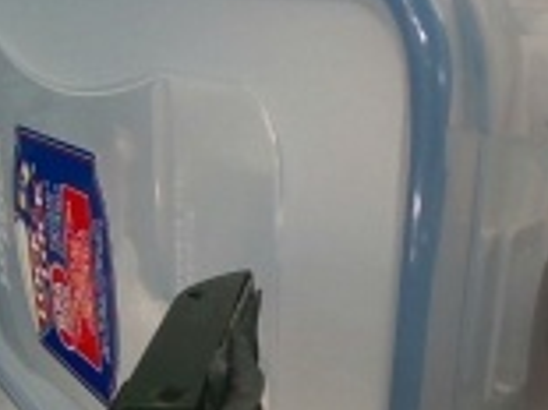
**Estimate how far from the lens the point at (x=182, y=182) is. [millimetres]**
144 mm

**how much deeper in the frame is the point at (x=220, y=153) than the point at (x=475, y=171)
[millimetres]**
47 mm

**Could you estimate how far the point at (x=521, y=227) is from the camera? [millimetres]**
84 mm

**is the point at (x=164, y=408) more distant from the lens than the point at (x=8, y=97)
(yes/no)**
no

